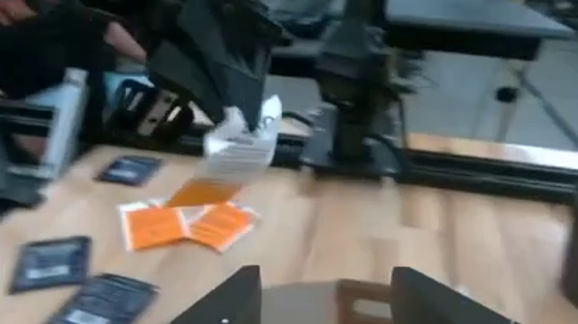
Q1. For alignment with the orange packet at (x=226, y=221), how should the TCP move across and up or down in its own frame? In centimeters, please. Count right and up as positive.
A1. -8.0, -13.4

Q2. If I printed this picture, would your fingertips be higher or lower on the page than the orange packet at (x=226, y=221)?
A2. lower

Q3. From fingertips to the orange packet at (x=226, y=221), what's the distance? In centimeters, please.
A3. 40.2

